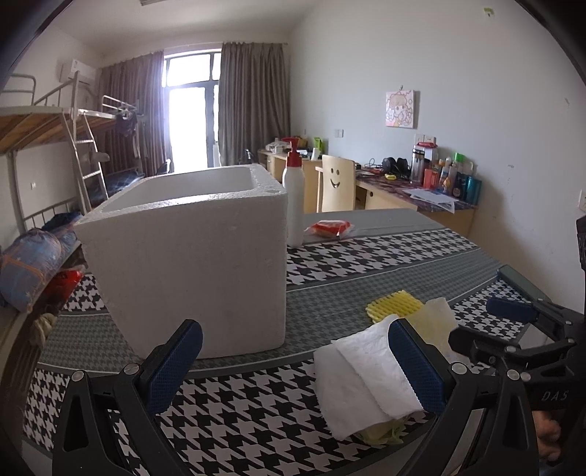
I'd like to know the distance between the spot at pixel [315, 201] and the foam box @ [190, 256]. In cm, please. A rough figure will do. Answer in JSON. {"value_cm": 189}
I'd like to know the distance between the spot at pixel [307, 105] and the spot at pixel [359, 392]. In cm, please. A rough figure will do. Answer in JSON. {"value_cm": 333}
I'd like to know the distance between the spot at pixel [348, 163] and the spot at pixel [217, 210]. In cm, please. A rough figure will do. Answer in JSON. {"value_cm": 110}
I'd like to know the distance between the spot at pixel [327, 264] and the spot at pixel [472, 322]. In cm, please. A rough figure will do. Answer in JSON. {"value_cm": 25}
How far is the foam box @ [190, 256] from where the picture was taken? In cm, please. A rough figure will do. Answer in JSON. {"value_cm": 15}
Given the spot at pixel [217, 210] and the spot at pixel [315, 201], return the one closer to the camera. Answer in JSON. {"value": "spot at pixel [217, 210]"}
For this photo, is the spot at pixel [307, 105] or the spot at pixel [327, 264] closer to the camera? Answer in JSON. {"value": "spot at pixel [327, 264]"}
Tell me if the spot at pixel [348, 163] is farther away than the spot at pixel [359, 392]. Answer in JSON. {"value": true}
